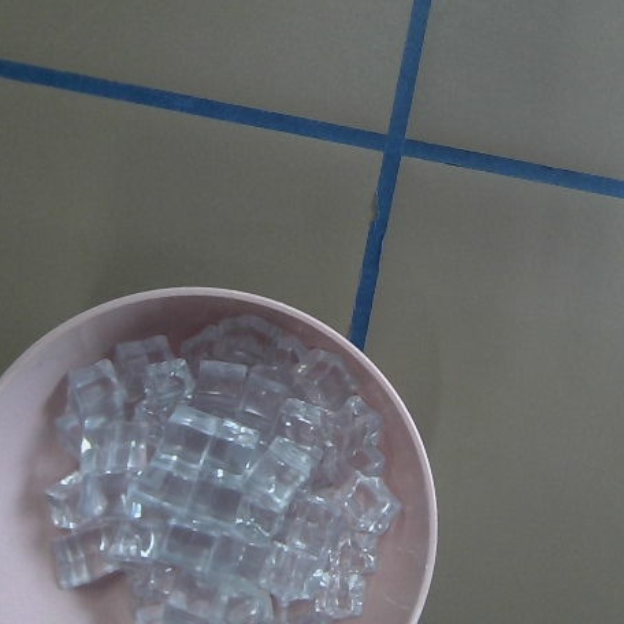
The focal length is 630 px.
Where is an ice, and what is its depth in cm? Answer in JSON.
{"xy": [82, 563], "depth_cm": 30.2}
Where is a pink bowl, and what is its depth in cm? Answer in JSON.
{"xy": [15, 456], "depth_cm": 28.6}
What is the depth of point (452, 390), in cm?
36.6
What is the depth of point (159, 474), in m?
0.294
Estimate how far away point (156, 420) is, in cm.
29.9
